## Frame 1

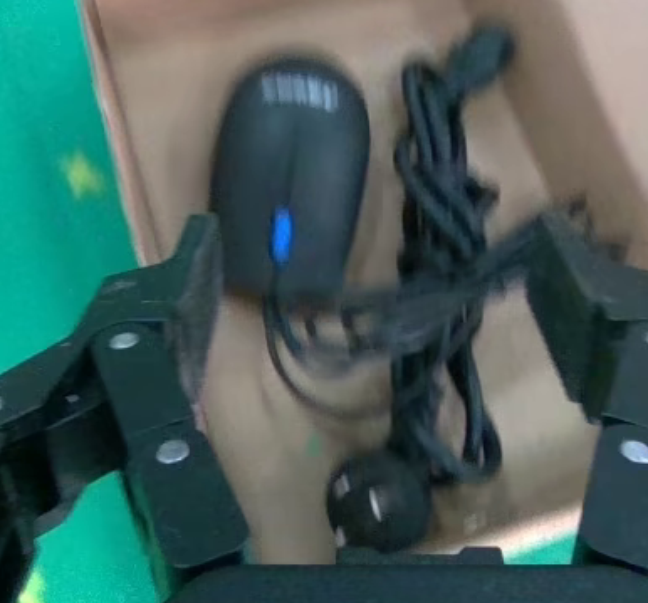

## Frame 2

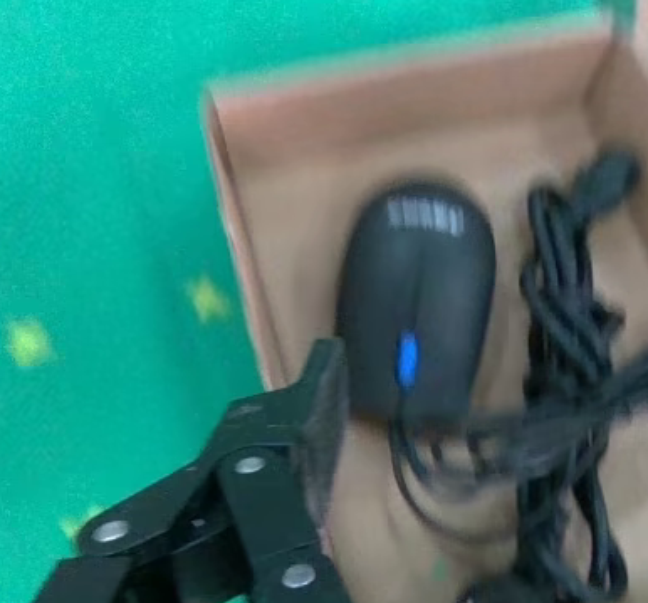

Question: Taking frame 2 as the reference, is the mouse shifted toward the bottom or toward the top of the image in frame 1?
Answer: toward the top

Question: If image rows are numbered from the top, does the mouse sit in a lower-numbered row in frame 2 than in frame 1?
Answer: no

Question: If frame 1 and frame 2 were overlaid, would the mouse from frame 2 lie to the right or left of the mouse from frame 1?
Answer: right

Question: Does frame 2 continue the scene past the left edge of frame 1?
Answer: yes

